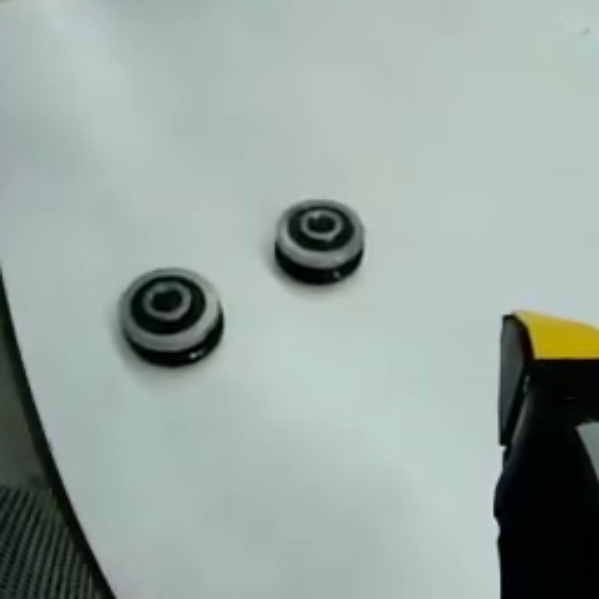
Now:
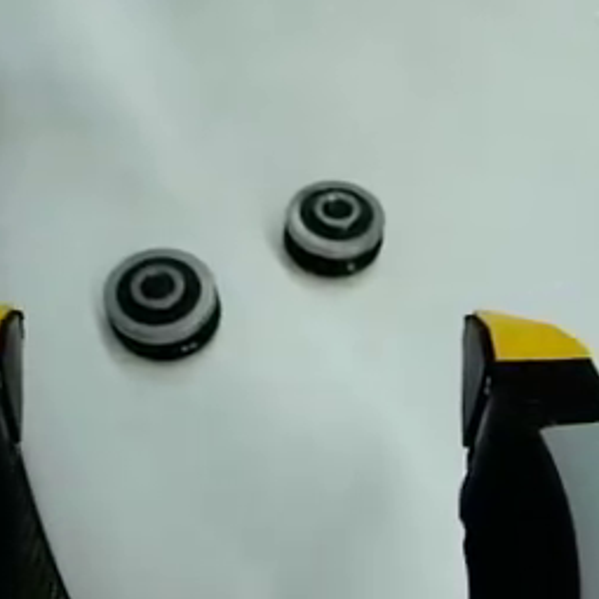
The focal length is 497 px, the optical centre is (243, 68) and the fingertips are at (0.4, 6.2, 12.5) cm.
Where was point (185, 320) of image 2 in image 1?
[192, 330]
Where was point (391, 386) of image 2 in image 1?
[381, 379]
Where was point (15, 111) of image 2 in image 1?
[12, 146]
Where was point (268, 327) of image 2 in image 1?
[265, 333]
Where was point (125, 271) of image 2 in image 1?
[137, 289]
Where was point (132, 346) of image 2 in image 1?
[145, 354]
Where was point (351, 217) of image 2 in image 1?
[334, 231]
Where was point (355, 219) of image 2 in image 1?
[338, 232]
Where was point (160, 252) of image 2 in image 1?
[168, 271]
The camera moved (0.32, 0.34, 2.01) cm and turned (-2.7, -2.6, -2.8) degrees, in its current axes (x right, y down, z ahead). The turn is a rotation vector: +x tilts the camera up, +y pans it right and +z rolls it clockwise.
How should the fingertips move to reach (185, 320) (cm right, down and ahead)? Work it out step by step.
Same point in image 1: (192, 330)
Lens distortion: too large to triangulate
Depth by eye ~ 15.8 cm
Right of the camera ~ -2.0 cm
Down from the camera ~ 8.9 cm
From the fingertips = (right, down, depth) - fingertips = (-2.0, 8.9, 15.8) - (0.4, 6.2, 12.5) = (-2.4, 2.7, 3.3) cm
If I closed now, would that point be between the fingertips? no
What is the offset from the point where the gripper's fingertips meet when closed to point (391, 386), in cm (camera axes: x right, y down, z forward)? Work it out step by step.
Same point in image 1: (381, 379)
Lens distortion: large, but it has little effect on this depth
Without the rotation = (381, 379) rotated by (2.7, 2.6, 2.8) degrees = (387, 358)
Parallax in y = 358 - 386 = -28 px
Pixels from centre = 358 - 68 = 290 px
Depth = (focal length * move down - pixels from centre * move ahead) / parallax = (497 * 0.34 - 290 * 2.01) / (-28) = (168.98 - 582.9) / (-28) = -413.92 / (-28) = 14.8 cm
Right of the camera ~ 5.4 cm
Down from the camera ~ 11.5 cm
From the fingertips = (right, down, depth) - fingertips = (5.4, 11.5, 14.8) - (0.4, 6.2, 12.5) = (5.0, 5.3, 2.3) cm
If I closed now, would that point be between the fingertips? no
